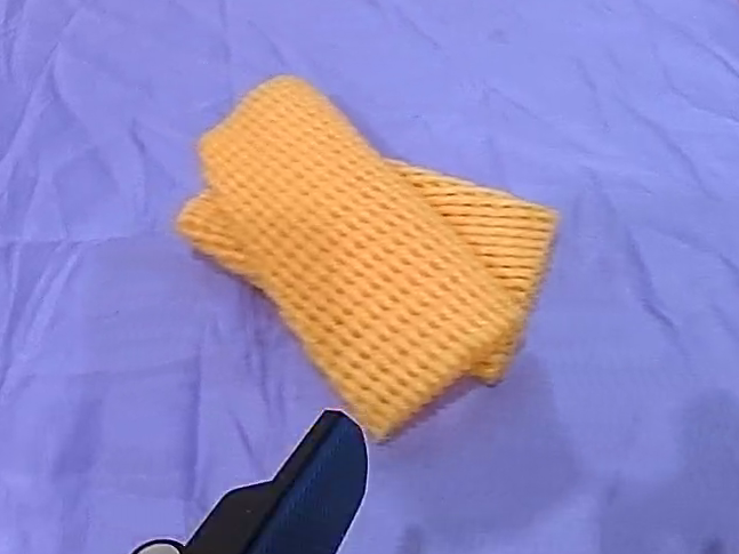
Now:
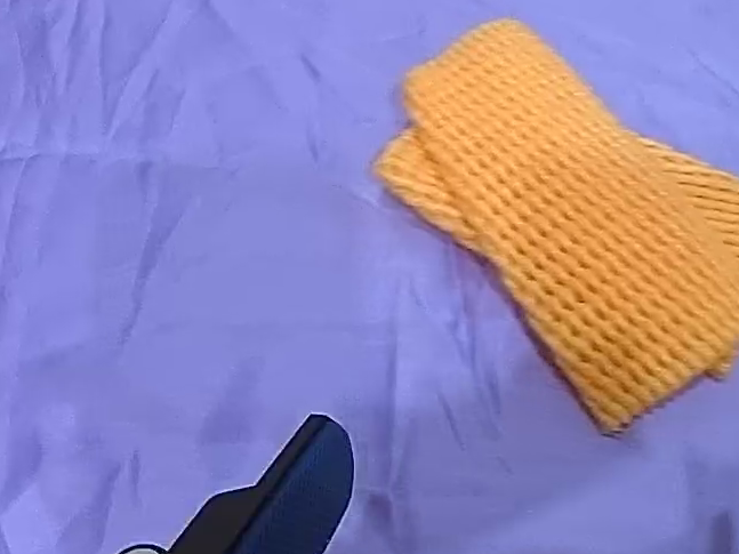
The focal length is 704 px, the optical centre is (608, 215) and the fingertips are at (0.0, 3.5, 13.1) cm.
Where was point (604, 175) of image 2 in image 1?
[357, 207]
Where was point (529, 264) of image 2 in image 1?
[295, 295]
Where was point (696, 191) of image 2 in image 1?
[457, 210]
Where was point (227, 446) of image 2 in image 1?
[74, 477]
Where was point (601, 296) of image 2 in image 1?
[355, 317]
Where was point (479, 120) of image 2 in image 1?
[254, 172]
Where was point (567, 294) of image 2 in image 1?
[326, 318]
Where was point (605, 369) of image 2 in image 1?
[364, 383]
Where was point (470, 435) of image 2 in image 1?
[261, 452]
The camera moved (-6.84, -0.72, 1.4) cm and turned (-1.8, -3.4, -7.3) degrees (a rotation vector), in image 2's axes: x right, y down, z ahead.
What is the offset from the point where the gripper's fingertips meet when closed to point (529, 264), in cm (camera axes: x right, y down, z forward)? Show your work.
Same point in image 1: (295, 295)
Lens distortion: too large to triangulate
Depth by eye ≈ 20.6 cm
Right of the camera = (x - centre x) × depth / focal length = (529 - 608) × 20.6 / 704 = -2.3 cm
Down from the camera = (y - centre y) × depth / focal length = (264 - 215) × 20.6 / 704 = 1.4 cm
Offset = (right, down, depth) - fingertips = (-2.3, 1.4, 20.6) - (0.0, 3.5, 13.1) = (-2.3, -2.1, 7.5) cm
Would the fingertips close on that exact spot? no
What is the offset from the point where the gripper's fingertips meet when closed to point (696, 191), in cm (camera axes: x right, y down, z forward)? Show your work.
Same point in image 1: (457, 210)
Lens distortion: small
With the camera's turn undone = (457, 210) rotated by (1.8, 3.4, 7.3) degrees = (503, 172)
Parallax in x = 503 - 696 = -193 px
Pixels from centre = 503 - 608 = -105 px
Depth = (focal length × move right - pixels from centre × move ahead) / parallax = (704 × (-6.84) - (-105) × 1.4) / (-193) = (-4815.36 - (-147)) / (-193) = -4668.36 / (-193) = 24.2 cm
Right of the camera = (x - centre x) × depth / focal length = (696 - 608) × 24.2 / 704 = 3.0 cm
Down from the camera = (y - centre y) × depth / focal length = (191 - 215) × 24.2 / 704 = -0.8 cm
Offset = (right, down, depth) - fingertips = (3.0, -0.8, 24.2) - (0.0, 3.5, 13.1) = (3.0, -4.3, 11.1) cm
Would the fingertips close on that exact spot? no
